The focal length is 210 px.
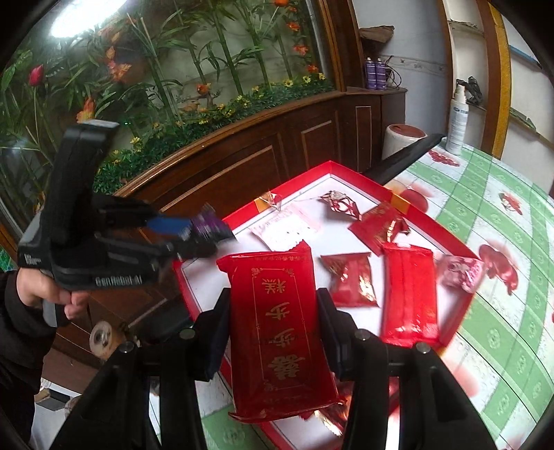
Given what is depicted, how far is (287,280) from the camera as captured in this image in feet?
0.39

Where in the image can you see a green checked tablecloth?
[502,312]

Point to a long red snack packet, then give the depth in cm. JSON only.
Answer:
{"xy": [277, 329], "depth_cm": 9.9}

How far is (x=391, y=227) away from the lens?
0.698 ft

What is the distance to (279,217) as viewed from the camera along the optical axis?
0.839 feet

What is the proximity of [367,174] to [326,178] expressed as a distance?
8.4cm

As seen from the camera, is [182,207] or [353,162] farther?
[353,162]

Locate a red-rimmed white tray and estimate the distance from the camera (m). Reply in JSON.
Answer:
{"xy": [349, 174], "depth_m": 0.281}

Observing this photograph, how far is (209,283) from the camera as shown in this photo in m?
0.23

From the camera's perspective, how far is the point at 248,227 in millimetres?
275

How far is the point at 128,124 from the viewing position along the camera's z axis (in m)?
0.57

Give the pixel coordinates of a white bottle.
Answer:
(457, 121)

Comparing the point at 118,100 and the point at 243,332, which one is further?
the point at 118,100

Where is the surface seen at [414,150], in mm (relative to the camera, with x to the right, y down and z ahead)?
(312, -196, 365)

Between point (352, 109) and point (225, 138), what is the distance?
2.620 ft

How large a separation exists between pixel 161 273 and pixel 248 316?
73 mm

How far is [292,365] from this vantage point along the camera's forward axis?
8.8 cm

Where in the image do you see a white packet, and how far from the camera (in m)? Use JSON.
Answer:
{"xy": [287, 230], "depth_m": 0.243}

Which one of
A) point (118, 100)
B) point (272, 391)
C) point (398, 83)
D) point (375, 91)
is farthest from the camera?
point (398, 83)

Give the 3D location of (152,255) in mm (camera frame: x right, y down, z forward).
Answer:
(-87, 12, 136)

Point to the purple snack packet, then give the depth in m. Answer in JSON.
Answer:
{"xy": [211, 226], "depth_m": 0.190}

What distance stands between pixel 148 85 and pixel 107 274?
820 mm

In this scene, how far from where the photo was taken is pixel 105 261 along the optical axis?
0.11 m
